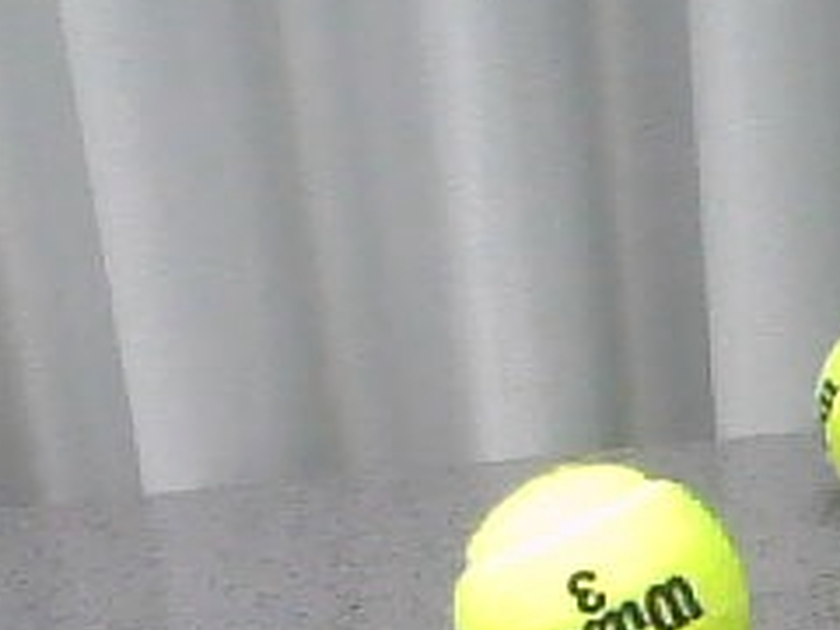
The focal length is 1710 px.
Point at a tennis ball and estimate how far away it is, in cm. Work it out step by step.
Location: (603, 582)
Edge pixels: (456, 609), (747, 609)
Size in the image = 747 - 456 = 291 px
Physical size ~ 6.6 cm
Distance = focal length * physical size / size in the image = 1710 * 6.6 / 291 = 38.8 cm
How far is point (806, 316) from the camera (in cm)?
66.0
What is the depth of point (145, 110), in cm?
64.1
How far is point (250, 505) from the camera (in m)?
0.66
